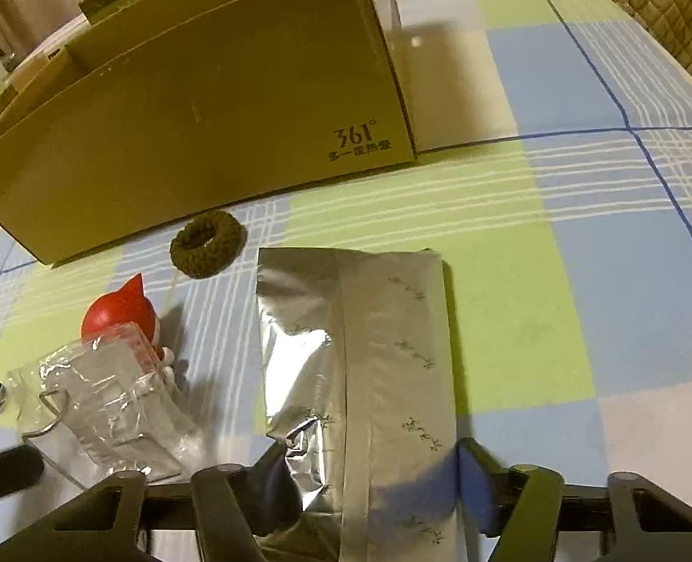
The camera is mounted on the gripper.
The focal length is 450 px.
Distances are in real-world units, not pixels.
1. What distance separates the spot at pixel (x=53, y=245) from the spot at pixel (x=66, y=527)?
Best guess: 34.3 centimetres.
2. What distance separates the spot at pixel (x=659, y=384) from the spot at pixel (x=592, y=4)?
Best guess: 40.7 centimetres.
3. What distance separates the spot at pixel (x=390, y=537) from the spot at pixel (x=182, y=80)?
Best guess: 23.3 centimetres.
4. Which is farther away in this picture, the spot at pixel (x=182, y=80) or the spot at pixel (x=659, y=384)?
Farther: the spot at pixel (x=182, y=80)
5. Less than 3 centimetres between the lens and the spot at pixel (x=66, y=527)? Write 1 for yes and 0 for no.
0
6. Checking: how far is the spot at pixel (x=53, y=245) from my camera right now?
I'd say 33.1 centimetres.
